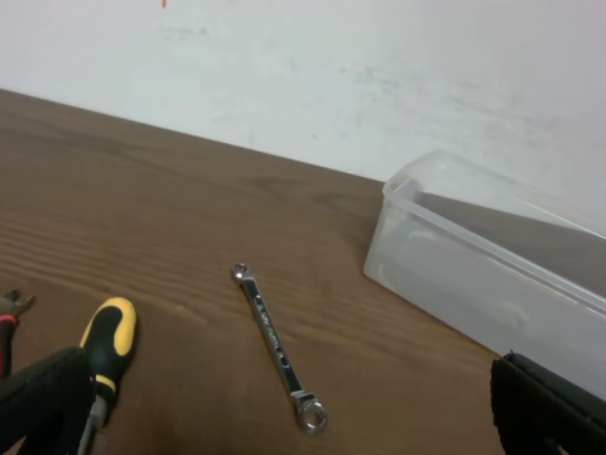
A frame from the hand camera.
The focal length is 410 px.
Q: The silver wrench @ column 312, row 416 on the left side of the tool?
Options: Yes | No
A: No
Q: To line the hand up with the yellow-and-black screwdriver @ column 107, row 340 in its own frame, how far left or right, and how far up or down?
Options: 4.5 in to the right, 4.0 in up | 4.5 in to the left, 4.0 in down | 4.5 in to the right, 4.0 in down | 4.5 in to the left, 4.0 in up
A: 4.5 in to the left, 4.0 in down
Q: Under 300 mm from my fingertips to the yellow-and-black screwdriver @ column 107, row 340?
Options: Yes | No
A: Yes
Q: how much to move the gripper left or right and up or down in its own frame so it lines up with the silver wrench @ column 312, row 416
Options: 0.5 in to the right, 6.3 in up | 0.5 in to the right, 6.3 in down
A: 0.5 in to the right, 6.3 in down
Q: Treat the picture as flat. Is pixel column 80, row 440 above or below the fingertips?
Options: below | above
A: below
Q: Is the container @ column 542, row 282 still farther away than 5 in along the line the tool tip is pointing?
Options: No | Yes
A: Yes
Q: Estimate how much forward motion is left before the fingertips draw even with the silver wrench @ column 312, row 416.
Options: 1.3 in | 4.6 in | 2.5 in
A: 4.6 in
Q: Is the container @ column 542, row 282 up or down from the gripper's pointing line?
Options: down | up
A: down
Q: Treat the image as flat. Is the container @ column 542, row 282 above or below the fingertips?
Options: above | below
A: above
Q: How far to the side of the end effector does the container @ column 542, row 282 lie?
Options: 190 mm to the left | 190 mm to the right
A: 190 mm to the right
